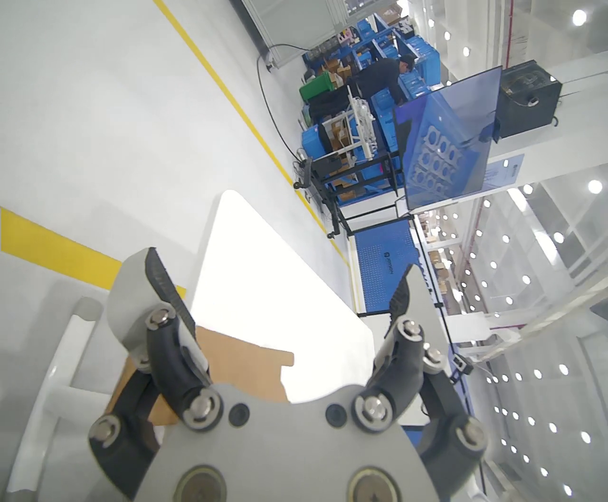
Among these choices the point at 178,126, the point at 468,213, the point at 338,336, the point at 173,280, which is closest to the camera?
the point at 338,336

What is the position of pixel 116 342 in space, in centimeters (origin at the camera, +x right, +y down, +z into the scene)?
(-50.9, 25.4, 63.9)

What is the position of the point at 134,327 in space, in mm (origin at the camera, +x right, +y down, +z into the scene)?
(-54, 25, 76)

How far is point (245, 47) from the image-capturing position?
207.7cm

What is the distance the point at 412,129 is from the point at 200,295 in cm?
238.4

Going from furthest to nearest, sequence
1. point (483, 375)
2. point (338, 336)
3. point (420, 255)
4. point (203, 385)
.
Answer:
1. point (483, 375)
2. point (420, 255)
3. point (338, 336)
4. point (203, 385)

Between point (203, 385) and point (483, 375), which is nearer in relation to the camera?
point (203, 385)

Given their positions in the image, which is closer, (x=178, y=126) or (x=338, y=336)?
(x=338, y=336)

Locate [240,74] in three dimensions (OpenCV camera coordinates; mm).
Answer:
(-422, -1508, 1840)

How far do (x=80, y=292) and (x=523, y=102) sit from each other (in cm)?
320.3

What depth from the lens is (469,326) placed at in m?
4.428

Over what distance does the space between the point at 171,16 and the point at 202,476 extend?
6.473 feet

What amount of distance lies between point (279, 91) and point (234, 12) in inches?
33.05

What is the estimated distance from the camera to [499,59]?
3332 millimetres

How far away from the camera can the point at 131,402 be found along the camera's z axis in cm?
6.9

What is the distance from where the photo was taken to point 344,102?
325.8 cm

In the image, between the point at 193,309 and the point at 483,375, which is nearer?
the point at 193,309

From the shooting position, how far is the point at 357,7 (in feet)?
6.752

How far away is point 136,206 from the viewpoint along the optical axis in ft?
2.662

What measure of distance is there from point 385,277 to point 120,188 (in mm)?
3648

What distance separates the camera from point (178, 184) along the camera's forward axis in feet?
3.323

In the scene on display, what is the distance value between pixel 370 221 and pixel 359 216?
1.873 feet

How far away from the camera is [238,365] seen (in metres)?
0.235
